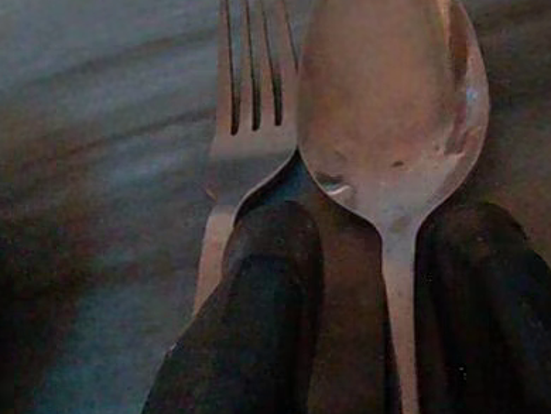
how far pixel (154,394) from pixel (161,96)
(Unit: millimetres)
113 mm
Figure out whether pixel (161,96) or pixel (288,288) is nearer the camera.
Pixel (288,288)
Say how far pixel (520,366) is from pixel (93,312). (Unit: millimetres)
94 mm
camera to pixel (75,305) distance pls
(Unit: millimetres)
131 mm
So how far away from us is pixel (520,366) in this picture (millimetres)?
61 mm
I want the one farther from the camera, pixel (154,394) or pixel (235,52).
Pixel (235,52)
